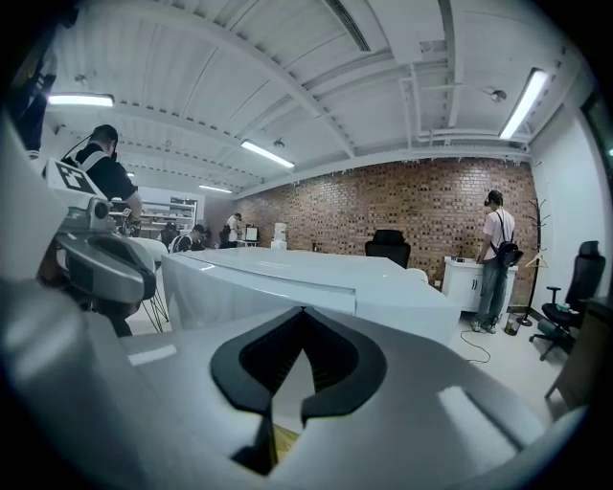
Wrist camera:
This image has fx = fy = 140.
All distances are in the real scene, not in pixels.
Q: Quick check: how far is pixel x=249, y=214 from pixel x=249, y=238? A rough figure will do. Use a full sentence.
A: In the real scene, pixel x=249, y=214 and pixel x=249, y=238 are separated by 114 cm, point to point.
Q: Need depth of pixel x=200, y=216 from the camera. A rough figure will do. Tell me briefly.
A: The range from the camera to pixel x=200, y=216 is 452 cm.
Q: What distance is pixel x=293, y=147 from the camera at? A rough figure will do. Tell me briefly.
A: Pixel x=293, y=147 appears at a camera distance of 276 cm.
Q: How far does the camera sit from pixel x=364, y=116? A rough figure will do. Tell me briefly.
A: Pixel x=364, y=116 appears at a camera distance of 169 cm.
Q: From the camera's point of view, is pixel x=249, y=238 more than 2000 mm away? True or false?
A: true
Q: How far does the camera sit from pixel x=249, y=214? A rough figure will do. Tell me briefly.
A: Looking through the camera, pixel x=249, y=214 is about 505 cm away.
